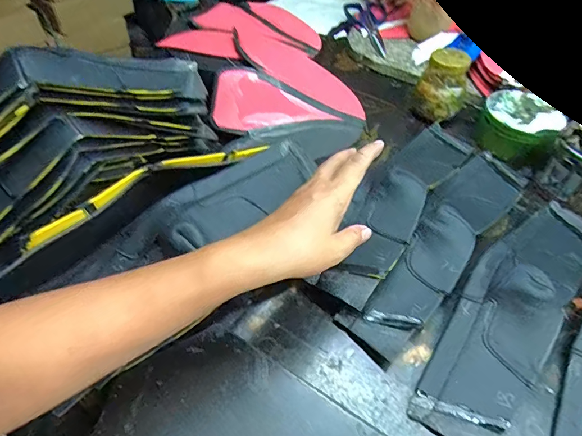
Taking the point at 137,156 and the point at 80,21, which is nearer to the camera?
the point at 137,156

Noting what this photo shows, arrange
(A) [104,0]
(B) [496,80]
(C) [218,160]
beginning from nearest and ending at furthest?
(C) [218,160], (B) [496,80], (A) [104,0]

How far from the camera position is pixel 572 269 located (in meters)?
0.440

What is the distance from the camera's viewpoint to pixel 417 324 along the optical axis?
1.272ft

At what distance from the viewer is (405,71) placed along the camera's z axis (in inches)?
27.24

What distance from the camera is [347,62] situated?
0.723 metres

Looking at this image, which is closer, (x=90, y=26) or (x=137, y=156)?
(x=137, y=156)

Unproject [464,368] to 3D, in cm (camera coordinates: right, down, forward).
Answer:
(15.6, 13.5, 37.1)

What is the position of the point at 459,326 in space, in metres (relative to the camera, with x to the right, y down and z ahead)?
(0.160, 0.102, 0.392)

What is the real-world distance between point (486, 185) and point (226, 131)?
344mm

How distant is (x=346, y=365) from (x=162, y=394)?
0.528 ft

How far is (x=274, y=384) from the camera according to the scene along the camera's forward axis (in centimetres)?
34.3

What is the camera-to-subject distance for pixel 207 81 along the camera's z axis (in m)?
0.579

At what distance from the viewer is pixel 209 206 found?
40.1cm

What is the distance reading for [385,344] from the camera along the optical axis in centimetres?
38.6

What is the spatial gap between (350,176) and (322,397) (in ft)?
0.605

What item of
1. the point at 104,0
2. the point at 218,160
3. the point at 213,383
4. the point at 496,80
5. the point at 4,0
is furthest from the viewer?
the point at 104,0

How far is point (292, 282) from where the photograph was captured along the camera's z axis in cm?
42.9

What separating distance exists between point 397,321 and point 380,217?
121 millimetres

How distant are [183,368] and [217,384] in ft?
0.109

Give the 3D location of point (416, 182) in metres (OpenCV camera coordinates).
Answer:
(0.147, -0.042, 0.486)

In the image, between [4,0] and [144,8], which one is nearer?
[4,0]

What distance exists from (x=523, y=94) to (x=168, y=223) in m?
0.515
